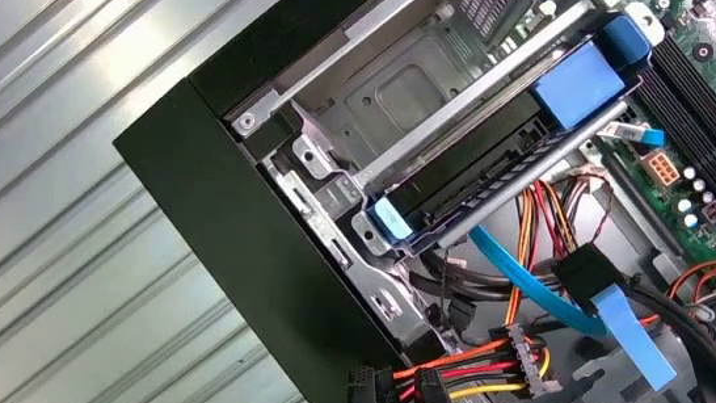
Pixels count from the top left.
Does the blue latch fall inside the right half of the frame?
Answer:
yes
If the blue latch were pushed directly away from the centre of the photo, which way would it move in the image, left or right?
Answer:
right
